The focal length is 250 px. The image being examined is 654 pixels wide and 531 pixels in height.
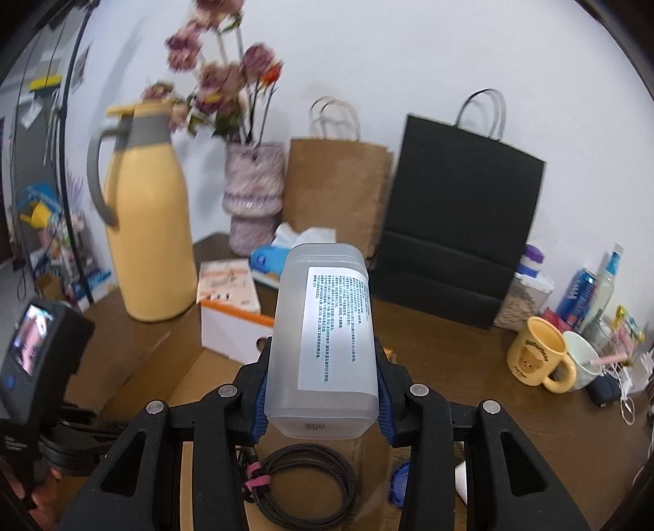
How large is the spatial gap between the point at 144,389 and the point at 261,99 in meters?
0.566

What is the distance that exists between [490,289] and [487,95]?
375 mm

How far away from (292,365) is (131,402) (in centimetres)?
19.8

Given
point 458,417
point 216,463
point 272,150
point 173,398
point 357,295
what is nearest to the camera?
point 216,463

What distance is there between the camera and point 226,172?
445mm

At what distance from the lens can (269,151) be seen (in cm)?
42.6

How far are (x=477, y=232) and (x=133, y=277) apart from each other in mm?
519

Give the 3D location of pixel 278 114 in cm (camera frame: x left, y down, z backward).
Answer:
(9.8, -35.9, -46.5)

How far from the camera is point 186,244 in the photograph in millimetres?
329

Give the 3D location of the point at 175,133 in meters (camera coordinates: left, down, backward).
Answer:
(0.450, -0.442, -0.580)

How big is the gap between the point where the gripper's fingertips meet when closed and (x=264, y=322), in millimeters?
142

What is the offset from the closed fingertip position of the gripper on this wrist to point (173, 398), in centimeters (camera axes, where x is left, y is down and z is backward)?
(16.5, 9.6, -8.9)

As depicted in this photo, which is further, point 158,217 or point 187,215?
point 187,215

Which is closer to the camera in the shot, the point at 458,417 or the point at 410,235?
the point at 458,417

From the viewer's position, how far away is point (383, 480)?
13.0 cm

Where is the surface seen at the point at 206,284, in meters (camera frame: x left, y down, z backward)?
(0.191, 0.011, -0.381)

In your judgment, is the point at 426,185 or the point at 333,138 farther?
the point at 333,138

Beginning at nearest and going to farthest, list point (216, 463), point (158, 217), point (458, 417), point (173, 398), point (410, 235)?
point (216, 463) → point (458, 417) → point (173, 398) → point (158, 217) → point (410, 235)

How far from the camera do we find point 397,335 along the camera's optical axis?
0.369 m

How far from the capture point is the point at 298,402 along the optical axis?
0.077m

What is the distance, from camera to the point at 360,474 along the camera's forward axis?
17.9cm

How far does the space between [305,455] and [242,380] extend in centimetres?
17.1

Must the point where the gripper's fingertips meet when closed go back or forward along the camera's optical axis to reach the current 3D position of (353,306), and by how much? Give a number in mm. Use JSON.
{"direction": "back", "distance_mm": 25}

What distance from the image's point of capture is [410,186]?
1.175 ft

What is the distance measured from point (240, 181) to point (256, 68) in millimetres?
220

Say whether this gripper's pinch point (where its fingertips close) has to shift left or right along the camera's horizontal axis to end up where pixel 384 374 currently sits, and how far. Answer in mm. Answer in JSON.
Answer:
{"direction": "right", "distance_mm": 22}

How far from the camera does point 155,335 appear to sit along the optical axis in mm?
293
